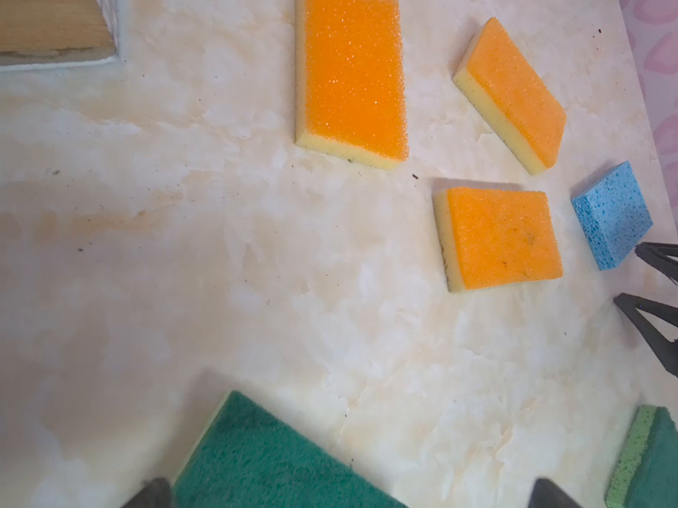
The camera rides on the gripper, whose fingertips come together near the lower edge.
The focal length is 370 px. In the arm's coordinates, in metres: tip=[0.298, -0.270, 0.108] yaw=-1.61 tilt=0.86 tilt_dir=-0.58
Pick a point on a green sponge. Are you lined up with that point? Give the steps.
Green sponge: at (278, 503)
Going straight down, the gripper lands at: (246, 454)
Error right in the picture ≈ 0.016 m
Error up in the picture ≈ -0.020 m
Picture right, in the arm's axes = (cos(yaw), sin(yaw)) = (cos(-1.61), sin(-1.61)) = (-0.039, -0.999)
Picture up, in the arm's axes = (-sin(yaw), cos(yaw)) = (0.999, -0.039)
Move = error right * picture right + error up * picture up = 0.016 * (-0.039, -0.999) + (-0.020) * (0.999, -0.039) = (-0.021, -0.015) m
New position = tip + move = (0.298, -0.270) + (-0.021, -0.015) = (0.277, -0.285) m
Distance to move = sqrt((-0.021)^2 + (-0.015)^2) = 0.026 m
Lined up (within 0.02 m)? 0.026 >= 0.02, so no
